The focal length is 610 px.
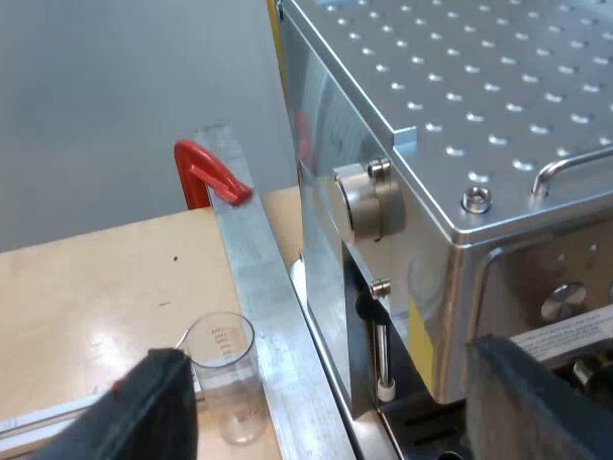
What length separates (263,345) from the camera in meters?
0.52

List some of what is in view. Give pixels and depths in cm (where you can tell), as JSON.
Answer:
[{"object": "empty measuring glass", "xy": [225, 370]}, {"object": "espresso machine", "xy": [473, 93], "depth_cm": 26.2}, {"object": "wooden table", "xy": [89, 295], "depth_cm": 65.4}, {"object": "metal rail", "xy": [256, 284], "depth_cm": 57.2}, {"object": "thin steam wand", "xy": [382, 345], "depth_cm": 39.9}, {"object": "round knob", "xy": [367, 199], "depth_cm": 27.4}]

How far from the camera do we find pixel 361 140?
27.8 centimetres

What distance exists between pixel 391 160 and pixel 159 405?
0.554ft

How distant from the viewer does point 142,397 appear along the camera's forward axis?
0.303 feet

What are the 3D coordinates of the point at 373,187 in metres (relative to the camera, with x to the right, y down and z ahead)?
(0.030, -0.019, 0.272)

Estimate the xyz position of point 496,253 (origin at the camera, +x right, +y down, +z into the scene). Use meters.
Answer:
(0.064, 0.008, 0.206)

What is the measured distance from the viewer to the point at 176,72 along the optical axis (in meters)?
1.07

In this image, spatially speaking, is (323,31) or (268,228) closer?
(323,31)

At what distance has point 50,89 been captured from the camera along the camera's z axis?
1025 millimetres

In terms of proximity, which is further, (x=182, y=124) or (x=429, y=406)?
(x=182, y=124)

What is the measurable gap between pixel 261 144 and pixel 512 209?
99.9 cm

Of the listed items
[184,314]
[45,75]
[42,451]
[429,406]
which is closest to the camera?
[42,451]

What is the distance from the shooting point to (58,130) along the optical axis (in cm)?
106.5

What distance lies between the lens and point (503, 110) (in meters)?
0.25

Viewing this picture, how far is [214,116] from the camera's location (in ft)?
3.72

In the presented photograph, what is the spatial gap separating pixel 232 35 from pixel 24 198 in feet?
1.53

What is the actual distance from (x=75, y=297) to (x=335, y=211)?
1.458 ft
